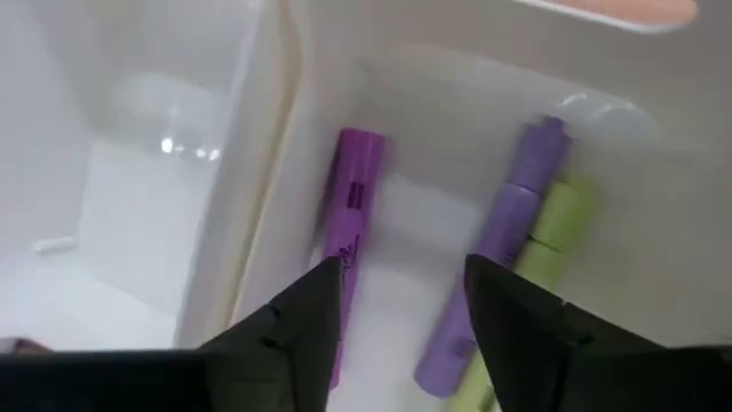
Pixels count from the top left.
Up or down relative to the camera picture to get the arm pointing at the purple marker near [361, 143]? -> Up
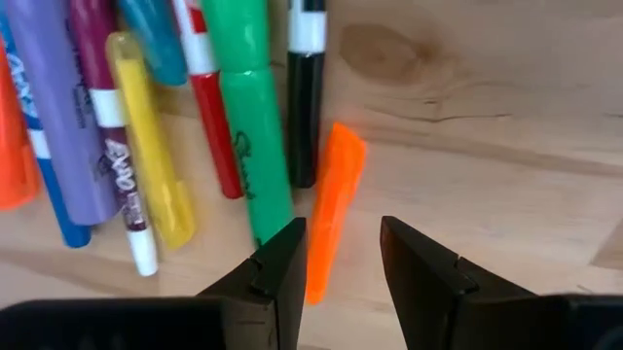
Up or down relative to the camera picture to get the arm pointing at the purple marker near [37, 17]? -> Up
